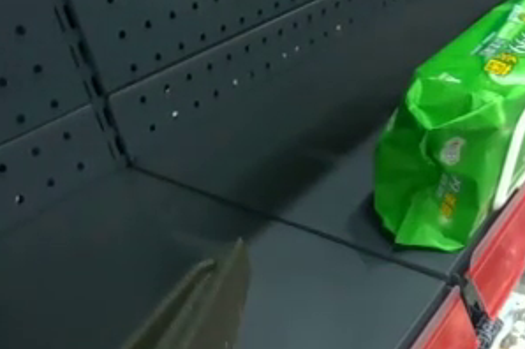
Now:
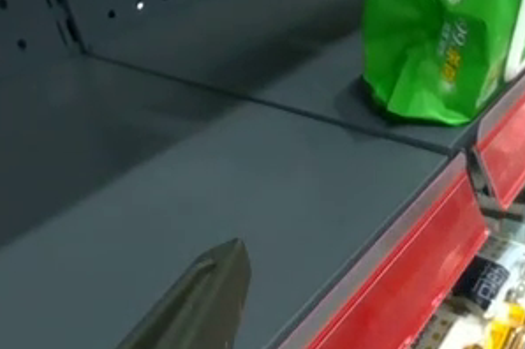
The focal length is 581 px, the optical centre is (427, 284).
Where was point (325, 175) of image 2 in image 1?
[344, 303]
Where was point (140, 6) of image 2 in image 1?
[175, 114]
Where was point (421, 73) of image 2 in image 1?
[424, 209]
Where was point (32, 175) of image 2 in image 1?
[101, 297]
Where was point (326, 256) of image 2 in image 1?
out of view
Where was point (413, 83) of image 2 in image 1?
[416, 218]
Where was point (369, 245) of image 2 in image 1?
out of view
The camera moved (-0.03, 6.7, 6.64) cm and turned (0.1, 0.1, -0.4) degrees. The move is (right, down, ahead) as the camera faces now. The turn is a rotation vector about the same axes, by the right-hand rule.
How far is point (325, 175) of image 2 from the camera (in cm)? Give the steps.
In image 1: (344, 303)
Lens distortion: small
Corrected for the turn = (344, 303) rotated by (-0.1, -0.1, 0.4) degrees = (343, 303)
Parallax in y = 303 - 175 = 128 px
Pixels from centre = 303 - 284 = 19 px
Depth = (focal length * move down - pixels from centre * move ahead) / parallax = (581 * 6.7 - 19 * 6.64) / 128 = (3892.7 - 126.16) / 128 = 3766.54 / 128 = 29.4 cm
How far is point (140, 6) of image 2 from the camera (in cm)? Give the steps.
In image 1: (175, 114)
Lens distortion: small
Corrected for the turn = (175, 114) rotated by (-0.1, -0.1, 0.4) degrees = (175, 113)
Parallax in y = 113 - 6 = 107 px
Pixels from centre = 113 - 284 = -171 px
Depth = (focal length * move down - pixels from centre * move ahead) / parallax = (581 * 6.7 - (-171) * 6.64) / 107 = (3892.7 - (-1135.44)) / 107 = 5028.14 / 107 = 47.0 cm
